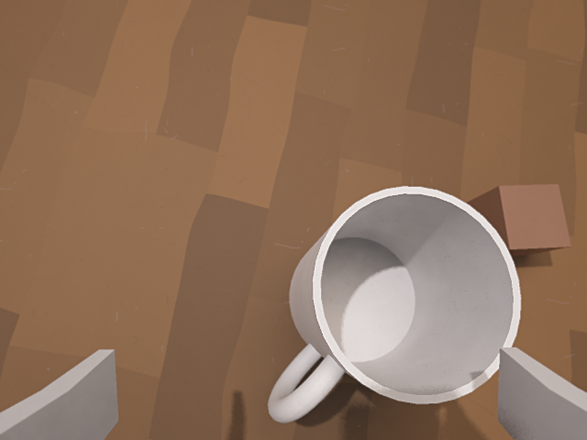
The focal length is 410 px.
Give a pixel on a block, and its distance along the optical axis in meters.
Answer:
(526, 217), 0.245 meters

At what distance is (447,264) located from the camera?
0.214 m

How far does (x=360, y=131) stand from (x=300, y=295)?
0.142 meters

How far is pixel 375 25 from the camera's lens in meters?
0.311

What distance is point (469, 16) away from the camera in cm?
32.1

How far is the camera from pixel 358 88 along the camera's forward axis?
0.298 metres

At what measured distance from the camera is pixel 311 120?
289mm

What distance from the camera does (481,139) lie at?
29.8cm

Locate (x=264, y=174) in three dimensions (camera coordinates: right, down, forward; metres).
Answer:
(-0.020, -0.031, 0.277)

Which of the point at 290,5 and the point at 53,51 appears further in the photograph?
the point at 290,5

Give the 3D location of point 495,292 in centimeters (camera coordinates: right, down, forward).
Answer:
(8.7, 3.1, 17.6)

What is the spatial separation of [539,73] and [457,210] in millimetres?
216

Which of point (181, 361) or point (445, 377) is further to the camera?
point (181, 361)

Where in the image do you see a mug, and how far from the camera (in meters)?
(401, 302), 0.262 meters

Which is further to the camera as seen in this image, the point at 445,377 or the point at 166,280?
the point at 166,280

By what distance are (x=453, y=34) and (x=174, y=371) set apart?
0.313 m

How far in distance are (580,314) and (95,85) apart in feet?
1.194

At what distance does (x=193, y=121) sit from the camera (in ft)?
0.919

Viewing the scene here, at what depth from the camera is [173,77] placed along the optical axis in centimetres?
28.6
